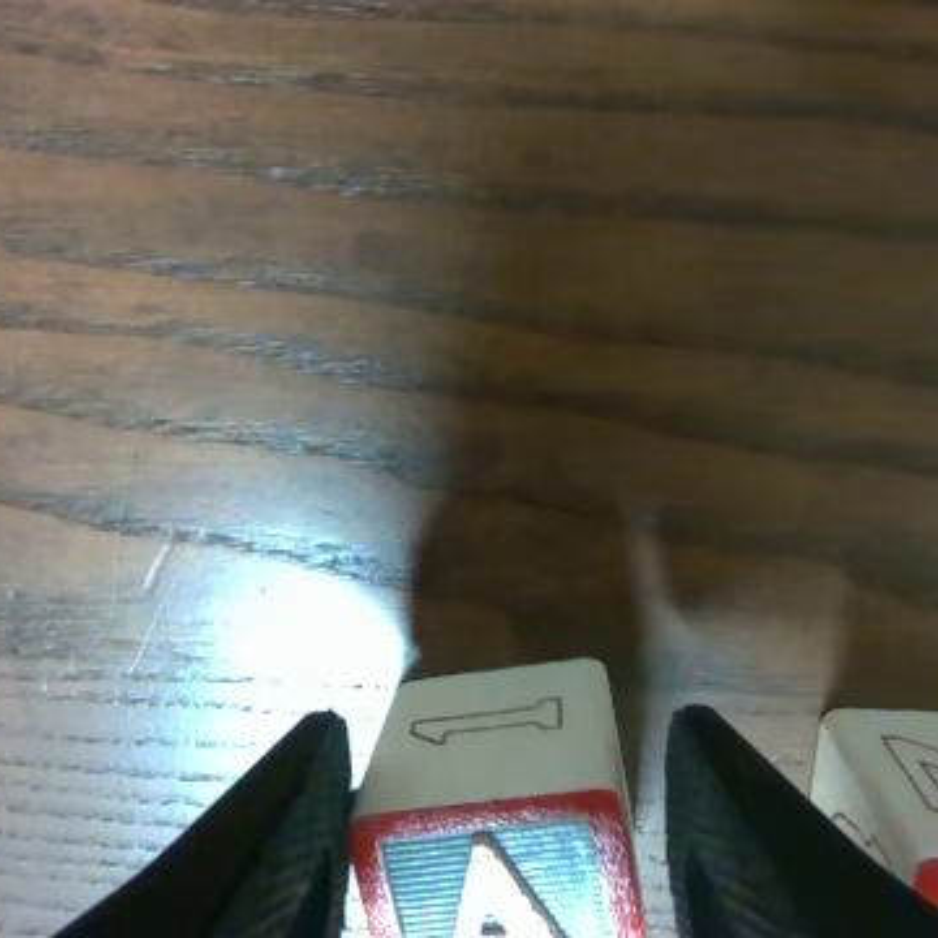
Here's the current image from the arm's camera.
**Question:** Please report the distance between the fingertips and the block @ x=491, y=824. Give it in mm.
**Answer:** 10

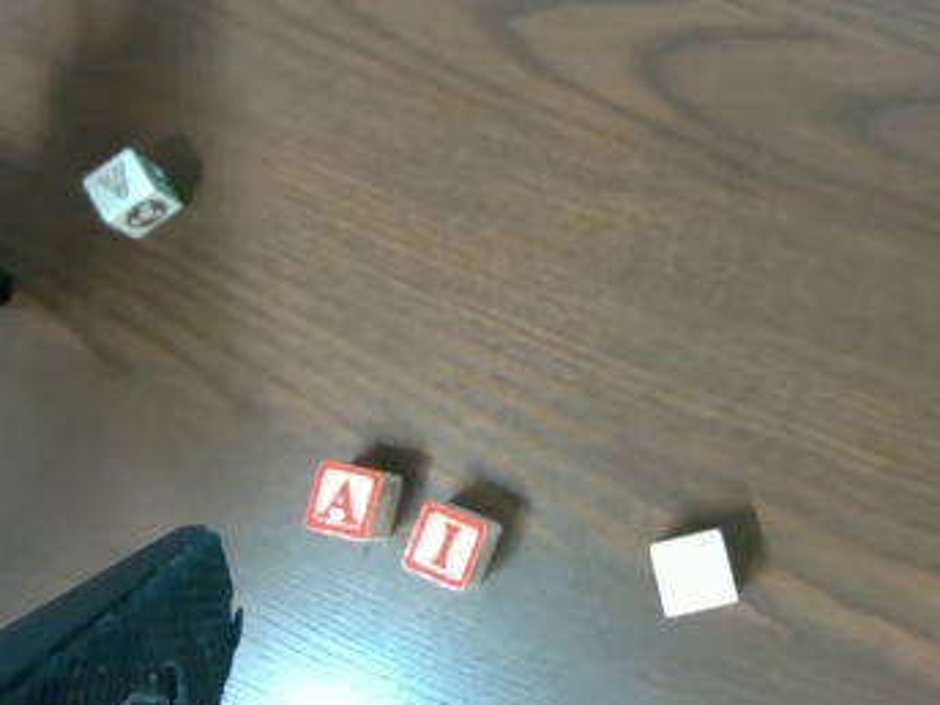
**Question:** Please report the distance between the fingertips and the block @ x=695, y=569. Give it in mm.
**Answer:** 292

